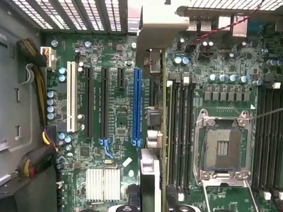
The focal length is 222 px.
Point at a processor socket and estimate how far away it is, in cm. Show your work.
Pixel: (223, 142)
Edge pixels: (221, 184), (223, 116)
Size in pixels = sqrt((223 - 221)**2 + (184 - 116)**2) = 68 px
Physical size ~ 8.8 cm
Depth = focal length * physical size / size in pixels = 222 * 8.8 / 68 = 28.7 cm
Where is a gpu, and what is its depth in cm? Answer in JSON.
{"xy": [149, 184], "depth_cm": 12.8}
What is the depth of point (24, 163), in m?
0.220
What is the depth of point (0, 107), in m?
0.196
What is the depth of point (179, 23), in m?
0.106
